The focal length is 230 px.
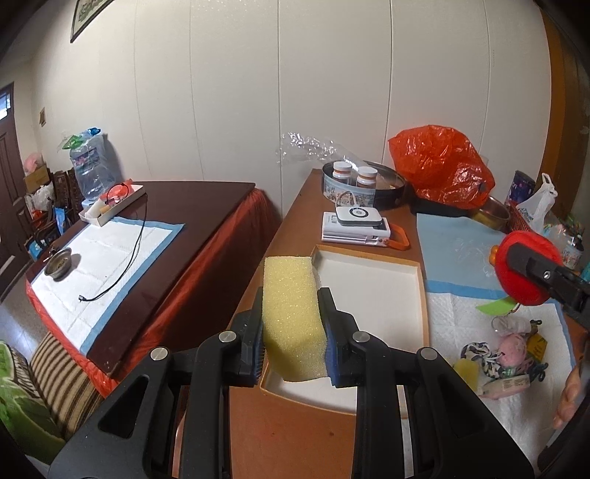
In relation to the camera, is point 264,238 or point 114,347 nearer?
point 114,347

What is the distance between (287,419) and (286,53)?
96.1 cm

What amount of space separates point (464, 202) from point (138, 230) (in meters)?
1.03

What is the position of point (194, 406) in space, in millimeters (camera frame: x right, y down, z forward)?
(-25, 42, 43)

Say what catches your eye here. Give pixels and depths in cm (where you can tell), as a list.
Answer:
- tall yellow sponge (290,280): 10.3 cm
- orange plastic bag (439,170): 50.0 cm
- box (368,294): 37.2 cm
- small yellow sponge (465,369): 21.1 cm
- pink plush (511,348)
- shallow white tray (369,265): 42.3 cm

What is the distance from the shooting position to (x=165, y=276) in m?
0.50

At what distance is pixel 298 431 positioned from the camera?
0.20m

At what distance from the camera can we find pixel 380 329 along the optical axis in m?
0.32

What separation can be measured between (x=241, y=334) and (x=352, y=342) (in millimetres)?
40

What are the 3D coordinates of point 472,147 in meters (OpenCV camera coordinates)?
(0.502, -0.262, 0.444)

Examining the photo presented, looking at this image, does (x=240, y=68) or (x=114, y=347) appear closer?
(x=114, y=347)

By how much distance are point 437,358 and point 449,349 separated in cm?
32.3

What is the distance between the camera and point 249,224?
825 mm

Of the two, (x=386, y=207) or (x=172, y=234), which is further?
(x=172, y=234)

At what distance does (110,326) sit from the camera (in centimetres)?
36.5

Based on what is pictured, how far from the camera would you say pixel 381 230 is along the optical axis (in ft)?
1.50

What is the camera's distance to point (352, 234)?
467 mm

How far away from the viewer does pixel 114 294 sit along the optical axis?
0.44 m
